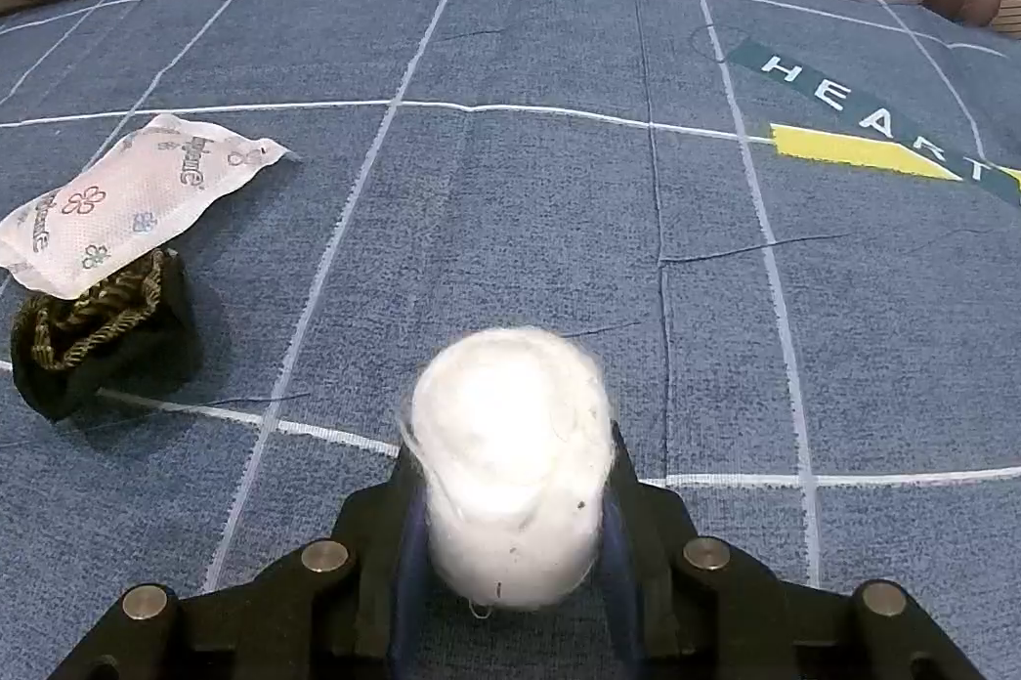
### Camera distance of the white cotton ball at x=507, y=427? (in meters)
about 0.097 meters

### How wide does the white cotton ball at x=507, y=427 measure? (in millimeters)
about 32 millimeters

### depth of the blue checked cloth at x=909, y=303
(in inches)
about 5.6 inches

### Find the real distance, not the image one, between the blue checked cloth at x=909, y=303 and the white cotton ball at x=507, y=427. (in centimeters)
about 12.3 centimeters

